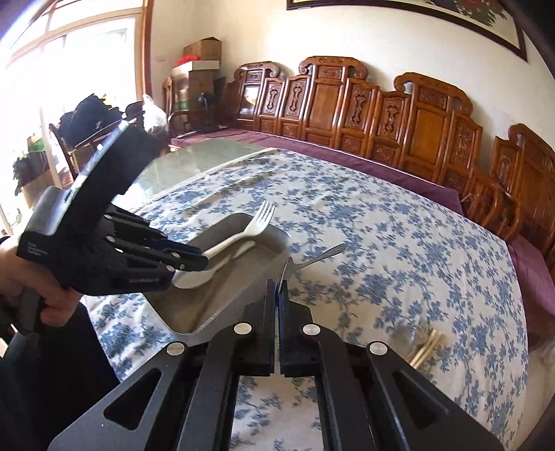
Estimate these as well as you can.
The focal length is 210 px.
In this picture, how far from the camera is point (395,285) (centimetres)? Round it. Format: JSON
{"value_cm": 30}
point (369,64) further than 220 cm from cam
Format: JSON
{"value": false}
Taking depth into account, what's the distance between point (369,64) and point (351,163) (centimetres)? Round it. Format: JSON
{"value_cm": 76}
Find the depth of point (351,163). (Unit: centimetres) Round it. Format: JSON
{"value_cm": 106}
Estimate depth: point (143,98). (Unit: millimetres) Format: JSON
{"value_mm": 1503}
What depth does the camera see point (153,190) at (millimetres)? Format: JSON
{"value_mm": 545}
